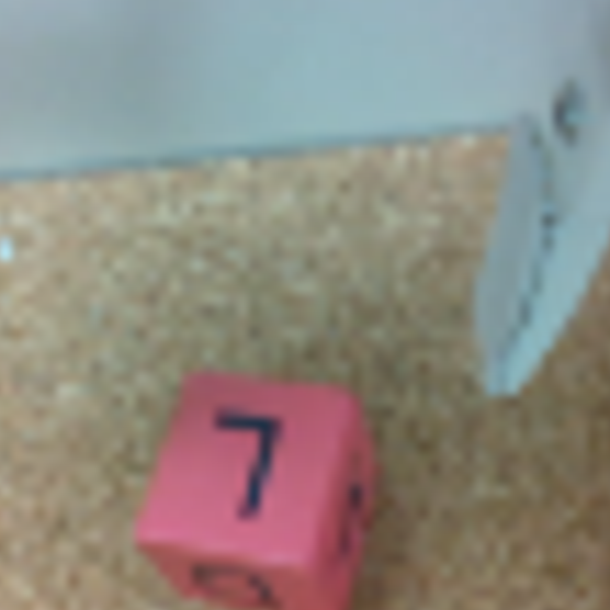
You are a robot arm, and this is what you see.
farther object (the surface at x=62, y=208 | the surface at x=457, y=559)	the surface at x=62, y=208
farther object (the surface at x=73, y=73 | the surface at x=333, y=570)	the surface at x=73, y=73
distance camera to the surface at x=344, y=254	0.273m
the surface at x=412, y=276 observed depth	0.268m
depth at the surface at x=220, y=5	0.252m
